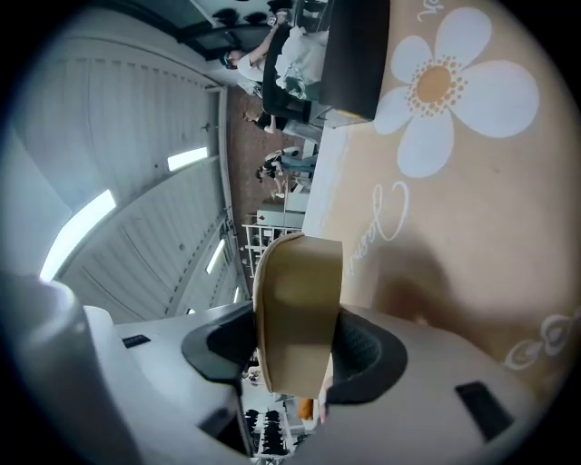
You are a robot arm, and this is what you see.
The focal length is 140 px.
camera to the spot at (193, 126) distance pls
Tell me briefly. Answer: 8.7 ft.
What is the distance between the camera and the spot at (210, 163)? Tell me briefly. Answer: I'd estimate 13.2 ft.
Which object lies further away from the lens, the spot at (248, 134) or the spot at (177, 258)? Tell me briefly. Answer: The spot at (248, 134), I'd say.
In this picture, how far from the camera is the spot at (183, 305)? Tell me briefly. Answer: Its depth is about 9.3 ft.
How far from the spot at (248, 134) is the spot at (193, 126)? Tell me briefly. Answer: Estimated: 6.3 ft.
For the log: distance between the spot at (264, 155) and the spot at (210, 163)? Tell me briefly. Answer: Looks like 6.4 ft.
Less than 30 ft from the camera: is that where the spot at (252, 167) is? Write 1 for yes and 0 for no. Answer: 1
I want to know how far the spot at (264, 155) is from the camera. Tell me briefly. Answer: 15.1 ft or so.
